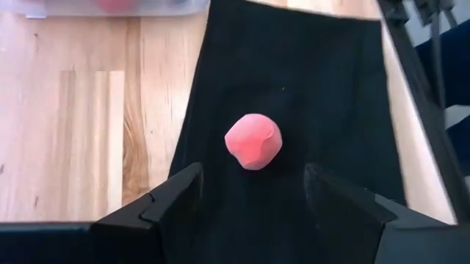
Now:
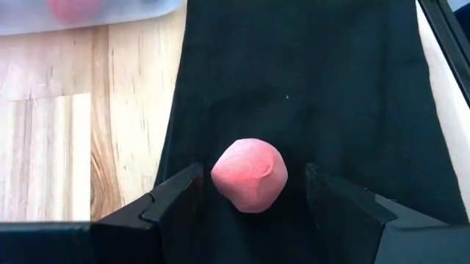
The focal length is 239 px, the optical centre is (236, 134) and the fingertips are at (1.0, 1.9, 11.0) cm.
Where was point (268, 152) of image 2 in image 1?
[269, 124]
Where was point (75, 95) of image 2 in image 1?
[111, 72]
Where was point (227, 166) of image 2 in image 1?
[237, 132]
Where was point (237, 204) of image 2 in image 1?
[243, 162]
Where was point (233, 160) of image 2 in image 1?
[243, 129]
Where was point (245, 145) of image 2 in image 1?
[252, 118]
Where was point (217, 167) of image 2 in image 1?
[229, 133]
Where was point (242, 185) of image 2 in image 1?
[250, 147]
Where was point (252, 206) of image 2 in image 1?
[255, 161]
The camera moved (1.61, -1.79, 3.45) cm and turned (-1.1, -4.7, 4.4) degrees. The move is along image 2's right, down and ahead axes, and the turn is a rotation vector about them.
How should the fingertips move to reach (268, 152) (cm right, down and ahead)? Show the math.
Same point in image 1: (269, 124)
Lens distortion: small
With the camera's turn undone = (269, 124) rotated by (1.1, 4.7, -4.4) degrees = (288, 116)
Shift in y = 116 − 152 = -36 px
Pixels from centre = 116 − 134 = -18 px
Depth = (focal length × move down − pixels from centre × move ahead) ÷ shift = (239 × (-1.79) − (-18) × 3.45) ÷ (-36) = (-427.81 − (-62.1)) ÷ (-36) = -365.71 ÷ (-36) = 10.2 cm
Right of the camera = (x − centre x) × depth ÷ focal length = (268 − 236) × 10.2 ÷ 239 = 1.4 cm
Down from the camera = (y − centre y) × depth ÷ focal length = (152 − 134) × 10.2 ÷ 239 = 0.8 cm
Offset = (right, down, depth) − fingertips = (1.4, 0.8, 10.2) − (1.0, 1.9, 11.0) = (0.4, -1.1, -0.8) cm
Between the fingers? maybe
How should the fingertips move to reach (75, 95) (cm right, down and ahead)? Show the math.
Same point in image 1: (111, 72)
Lens distortion: small
With the camera's turn undone = (111, 72) rotated by (1.1, 4.7, -4.4) degrees = (130, 78)
Shift in x = 130 − 75 = 55 px
Pixels from centre = 130 − 236 = -106 px
Depth = (focal length × move right − pixels from centre × move ahead) ÷ shift = (239 × 1.61 − (-106) × 3.45) ÷ 55 = (384.79 − (-365.7)) ÷ 55 = 750.49 ÷ 55 = 13.6 cm
Right of the camera ≈ -9.3 cm
Down from the camera ≈ -2.2 cm
Offset = (right, down, depth) − fingertips = (-9.3, -2.2, 13.6) − (1.0, 1.9, 11.0) = (-10.3, -4.1, 2.6) cm
Between the fingers? no
